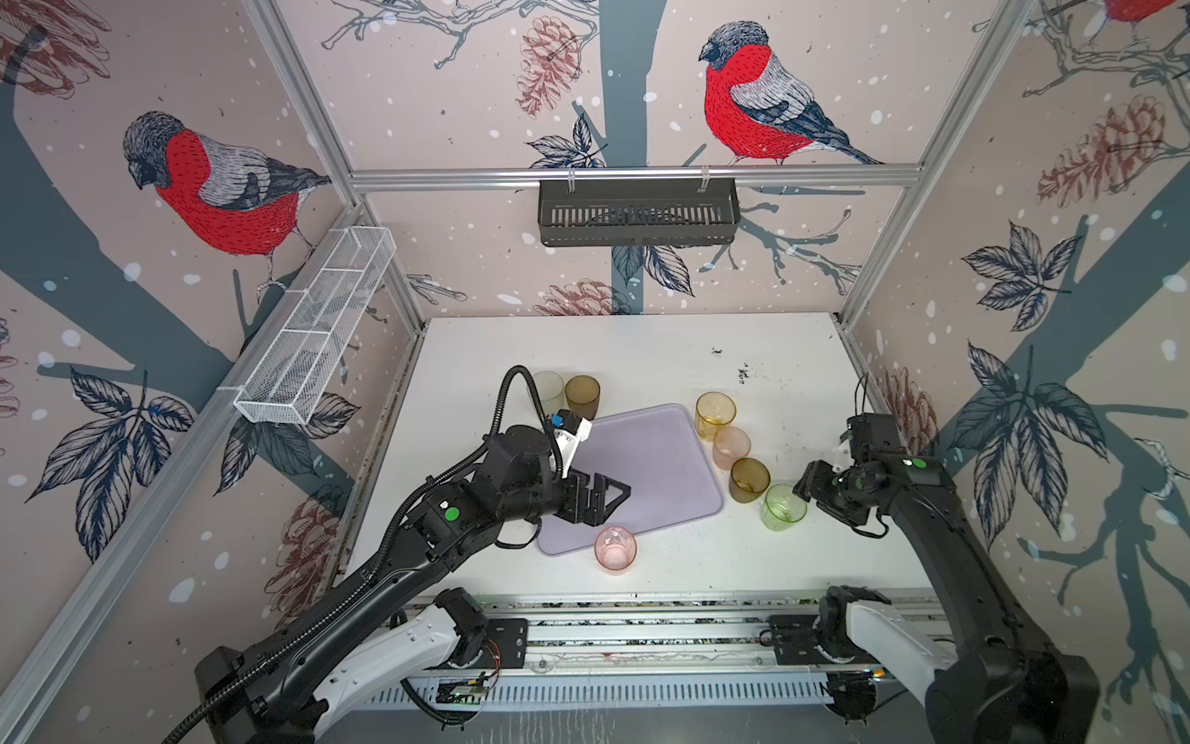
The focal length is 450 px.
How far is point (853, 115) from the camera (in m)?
0.879
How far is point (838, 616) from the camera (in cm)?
66.4
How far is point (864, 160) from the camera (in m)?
0.940
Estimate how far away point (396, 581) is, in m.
0.454
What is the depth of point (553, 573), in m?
0.832
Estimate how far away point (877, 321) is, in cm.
120.7
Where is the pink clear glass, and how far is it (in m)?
(615, 550), 0.838 m
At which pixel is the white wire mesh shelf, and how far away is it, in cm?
(281, 385), 70.7 cm
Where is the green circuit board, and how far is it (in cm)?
(445, 691), 71.5 cm
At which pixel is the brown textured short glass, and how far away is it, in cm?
(749, 477), 89.4 cm
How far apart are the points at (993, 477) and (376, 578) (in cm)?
96.2
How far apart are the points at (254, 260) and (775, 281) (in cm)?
111.4
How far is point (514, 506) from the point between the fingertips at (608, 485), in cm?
18.2
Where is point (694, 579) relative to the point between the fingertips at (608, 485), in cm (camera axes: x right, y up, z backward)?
15.3, -19.9, -11.0
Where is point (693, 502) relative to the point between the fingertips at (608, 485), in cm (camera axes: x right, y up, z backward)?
16.9, -9.0, -19.9
